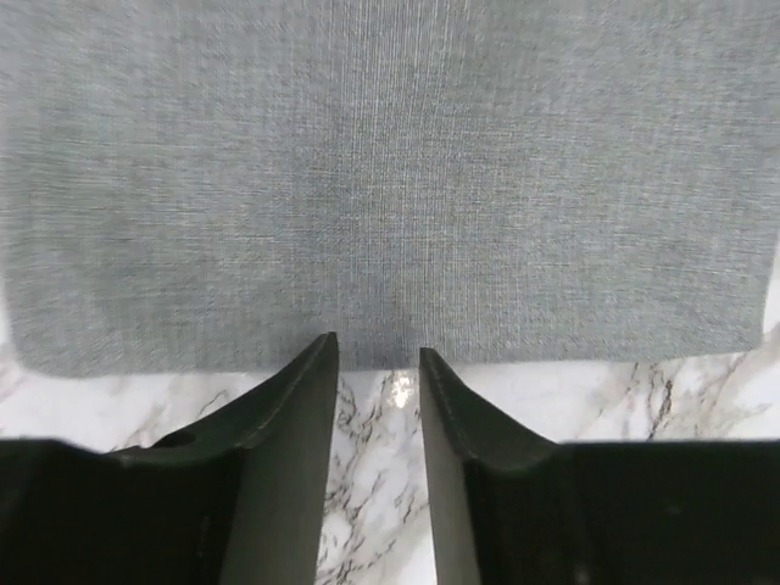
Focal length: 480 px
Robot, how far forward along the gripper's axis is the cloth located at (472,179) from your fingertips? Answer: 2.2 inches along the approach axis.
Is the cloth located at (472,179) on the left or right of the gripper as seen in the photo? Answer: Easy: right.
